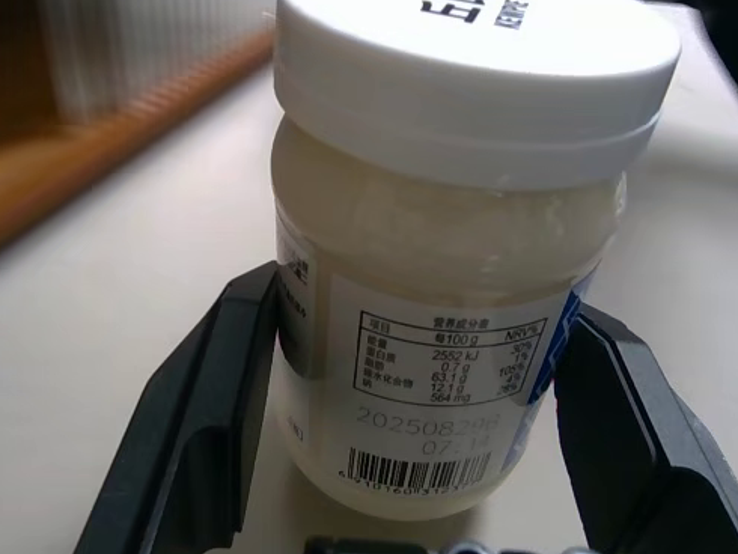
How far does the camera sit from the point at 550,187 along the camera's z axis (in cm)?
6.9

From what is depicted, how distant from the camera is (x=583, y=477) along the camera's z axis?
94 mm

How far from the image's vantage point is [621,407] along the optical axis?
0.269 feet

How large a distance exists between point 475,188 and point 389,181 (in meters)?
0.01

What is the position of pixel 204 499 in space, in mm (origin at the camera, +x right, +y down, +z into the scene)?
(-21, 28, 76)

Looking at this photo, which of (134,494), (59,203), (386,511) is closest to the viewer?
(134,494)

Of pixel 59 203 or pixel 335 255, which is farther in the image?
pixel 59 203

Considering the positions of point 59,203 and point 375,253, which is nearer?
point 375,253

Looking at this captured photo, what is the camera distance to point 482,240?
7.3 centimetres

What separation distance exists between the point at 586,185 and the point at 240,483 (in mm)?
58

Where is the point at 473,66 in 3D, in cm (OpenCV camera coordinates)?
(1.1, -2.2, 6.0)

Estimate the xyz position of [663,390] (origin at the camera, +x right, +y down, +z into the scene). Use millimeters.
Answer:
(40, 15, 80)

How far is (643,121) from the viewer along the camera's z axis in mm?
69

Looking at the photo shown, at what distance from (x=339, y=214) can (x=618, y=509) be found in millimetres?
55

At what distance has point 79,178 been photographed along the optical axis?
21.4 centimetres

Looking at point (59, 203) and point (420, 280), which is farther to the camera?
point (59, 203)

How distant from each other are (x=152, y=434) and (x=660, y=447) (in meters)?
0.06

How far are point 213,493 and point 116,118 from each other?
0.634 feet

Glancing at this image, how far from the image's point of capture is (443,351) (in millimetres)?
82

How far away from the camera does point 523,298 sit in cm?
7.8

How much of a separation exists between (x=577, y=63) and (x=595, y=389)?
0.05 metres

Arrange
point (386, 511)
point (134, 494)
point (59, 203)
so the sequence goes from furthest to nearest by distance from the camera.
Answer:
point (59, 203), point (386, 511), point (134, 494)

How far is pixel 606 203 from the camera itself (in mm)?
77
